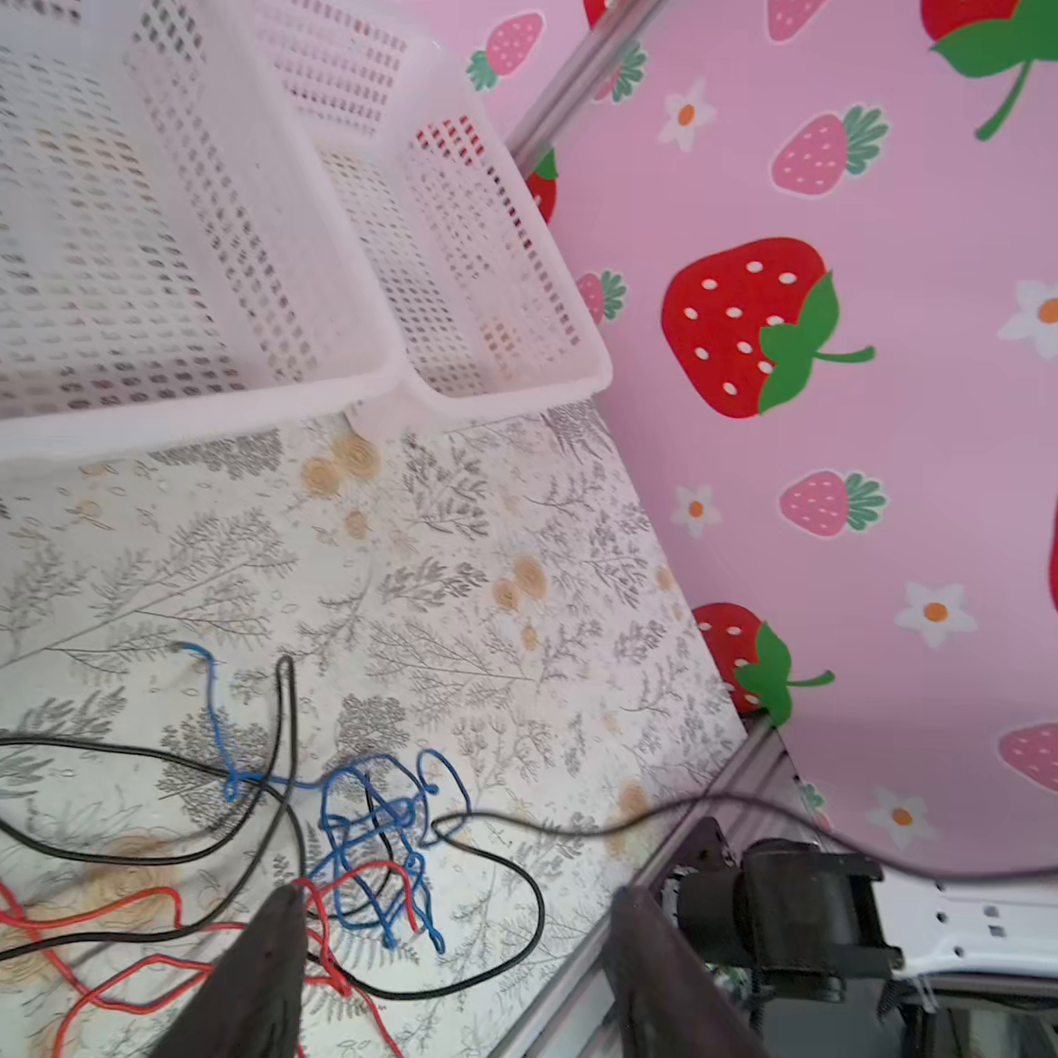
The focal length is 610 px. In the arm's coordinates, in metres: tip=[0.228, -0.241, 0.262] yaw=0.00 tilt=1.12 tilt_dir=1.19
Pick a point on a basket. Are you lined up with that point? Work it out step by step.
Basket: pixel (31, 258)
Going straight down, the gripper lands at: (105, 943)
Gap right in the picture: about -0.123 m
Gap up in the picture: about 0.312 m
Picture right, in the arm's axes = (cos(yaw), sin(yaw)) = (cos(0.00), sin(0.00)) = (1.000, 0.000)
Picture up, in the arm's axes = (-sin(yaw), cos(yaw)) = (0.000, 1.000)
Move = gap right * picture right + gap up * picture up = -0.123 * (1.000, 0.000) + 0.312 * (0.000, 1.000) = (-0.123, 0.312) m
Goal = tip + move = (0.228, -0.241) + (-0.123, 0.312) = (0.105, 0.071) m
Length of the move = sqrt((-0.123)^2 + 0.312^2) = 0.335 m
Lined up (within 0.02 m)? 0.335 >= 0.02, so no
